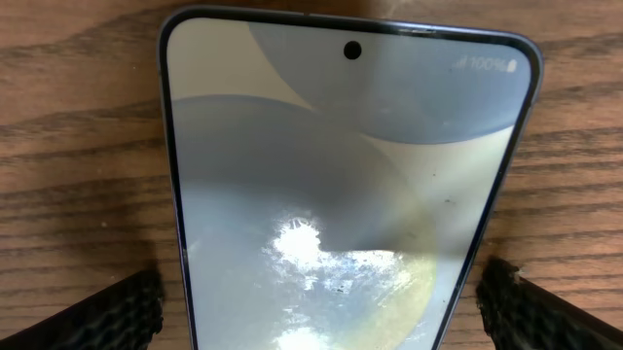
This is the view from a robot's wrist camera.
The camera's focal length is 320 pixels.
Figure out the distance from the fingertips to the phone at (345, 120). I need it in millimetres. Answer: roughly 54 millimeters
